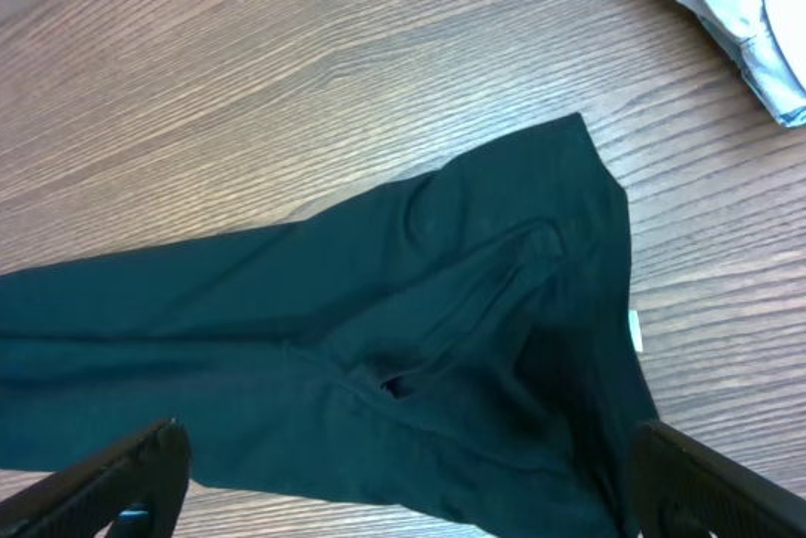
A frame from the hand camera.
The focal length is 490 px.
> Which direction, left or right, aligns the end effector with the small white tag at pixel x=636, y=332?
Right.
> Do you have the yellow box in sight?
No.
